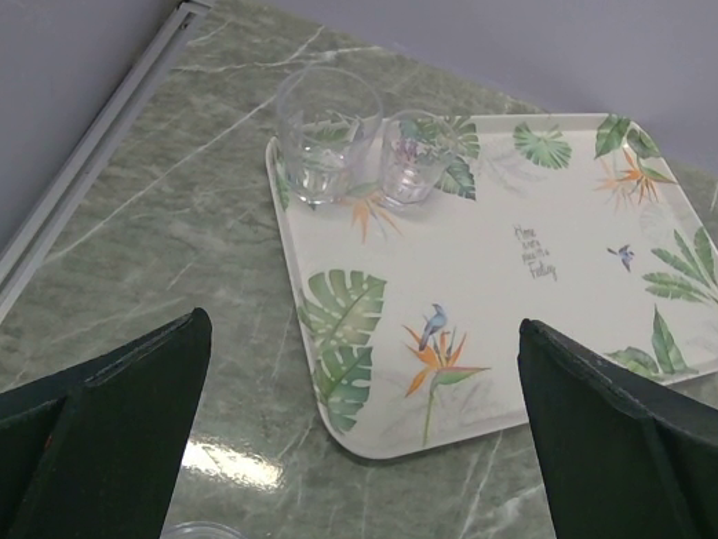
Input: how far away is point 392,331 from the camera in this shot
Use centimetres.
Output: 43.8 centimetres
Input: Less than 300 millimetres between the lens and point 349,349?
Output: No
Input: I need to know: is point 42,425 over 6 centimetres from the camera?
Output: Yes
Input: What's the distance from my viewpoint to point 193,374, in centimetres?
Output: 14.0 centimetres
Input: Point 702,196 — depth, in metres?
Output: 0.610 metres
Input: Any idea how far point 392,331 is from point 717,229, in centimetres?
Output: 42.0 centimetres
